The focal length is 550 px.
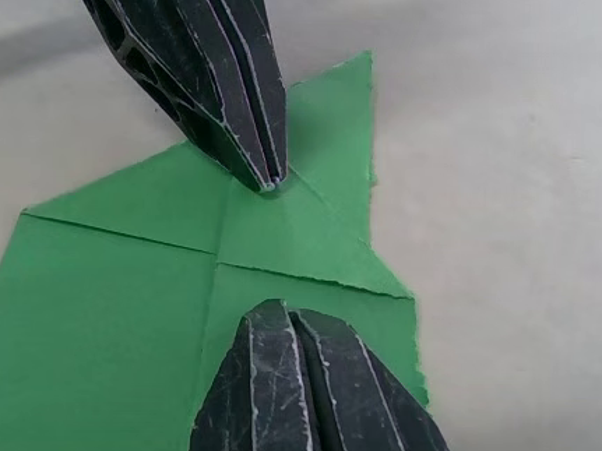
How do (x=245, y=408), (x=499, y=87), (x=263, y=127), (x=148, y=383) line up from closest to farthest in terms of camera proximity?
(x=245, y=408) < (x=148, y=383) < (x=263, y=127) < (x=499, y=87)

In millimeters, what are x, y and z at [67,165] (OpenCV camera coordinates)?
(-51, -13, 117)

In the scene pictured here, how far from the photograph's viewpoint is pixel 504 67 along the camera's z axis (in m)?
0.154

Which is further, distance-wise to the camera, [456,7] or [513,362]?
[456,7]

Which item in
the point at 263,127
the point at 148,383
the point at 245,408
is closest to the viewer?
the point at 245,408

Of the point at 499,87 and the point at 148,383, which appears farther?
the point at 499,87

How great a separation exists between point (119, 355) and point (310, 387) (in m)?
0.041

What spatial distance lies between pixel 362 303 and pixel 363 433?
1.92 inches

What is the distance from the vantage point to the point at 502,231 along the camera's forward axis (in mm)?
123

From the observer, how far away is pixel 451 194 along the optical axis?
126 mm

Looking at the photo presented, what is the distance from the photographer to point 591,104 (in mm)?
152

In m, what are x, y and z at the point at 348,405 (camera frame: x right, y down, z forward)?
(0.006, 0.022, 0.066)

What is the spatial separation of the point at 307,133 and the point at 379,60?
0.031 meters

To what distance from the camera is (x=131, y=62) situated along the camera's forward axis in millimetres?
118

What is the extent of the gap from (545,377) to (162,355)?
2.83 inches

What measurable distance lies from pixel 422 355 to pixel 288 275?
30 millimetres

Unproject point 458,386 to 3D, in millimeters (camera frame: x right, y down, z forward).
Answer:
(29, 29, 101)

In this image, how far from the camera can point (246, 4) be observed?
4.48 inches

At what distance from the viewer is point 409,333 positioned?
10.8cm

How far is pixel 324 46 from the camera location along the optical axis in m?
0.146

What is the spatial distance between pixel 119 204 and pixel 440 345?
7.1cm

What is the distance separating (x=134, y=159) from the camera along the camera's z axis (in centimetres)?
12.1

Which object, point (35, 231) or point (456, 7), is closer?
point (35, 231)
